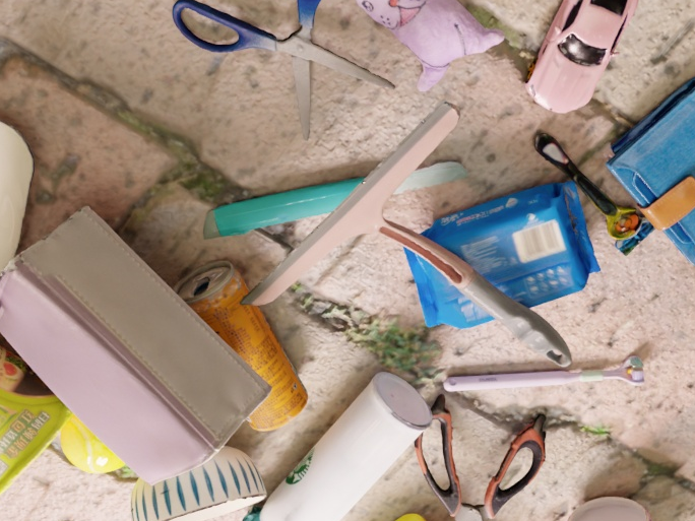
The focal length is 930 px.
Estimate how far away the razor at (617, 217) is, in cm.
78.4
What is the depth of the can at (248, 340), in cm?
78.9
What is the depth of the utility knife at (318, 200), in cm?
75.9
